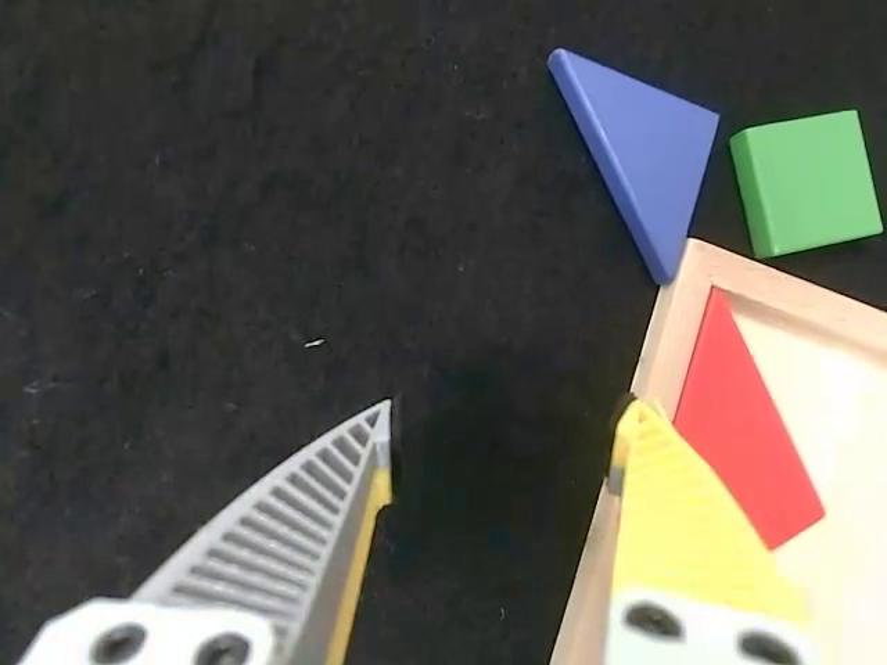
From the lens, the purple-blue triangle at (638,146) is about 164 mm away.
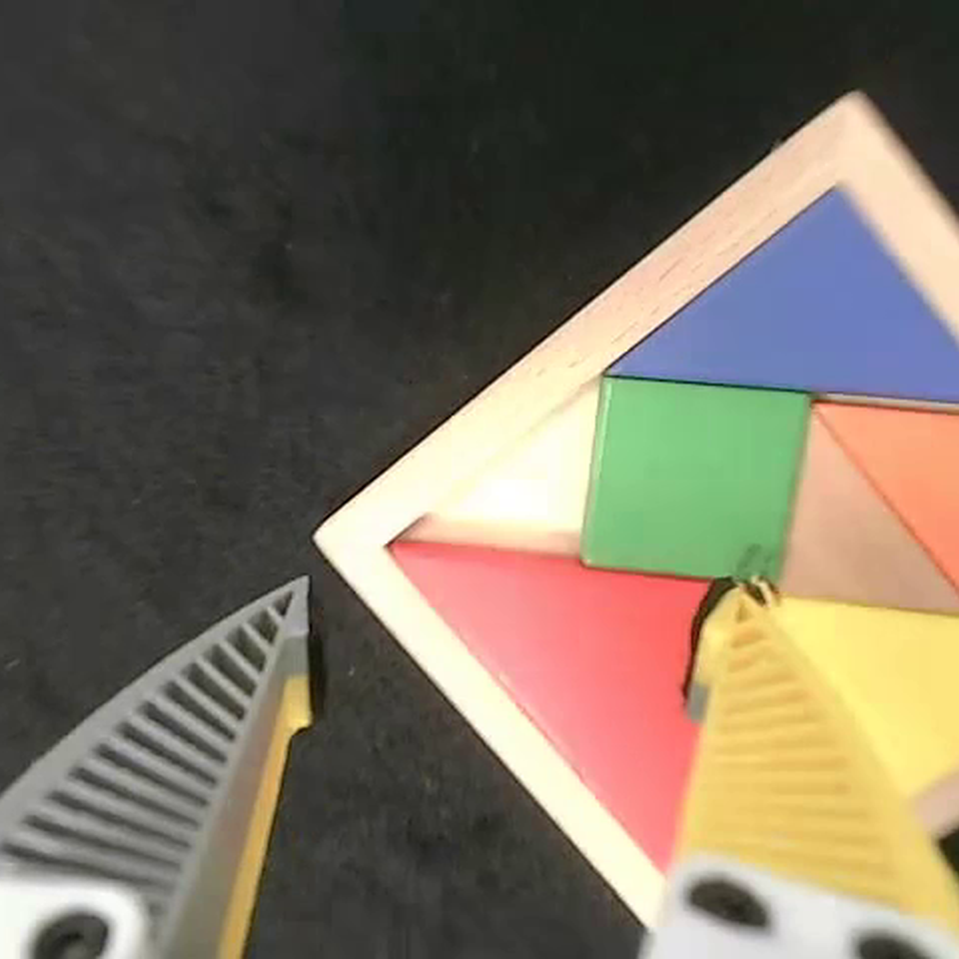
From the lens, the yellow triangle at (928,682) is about 161 mm away.
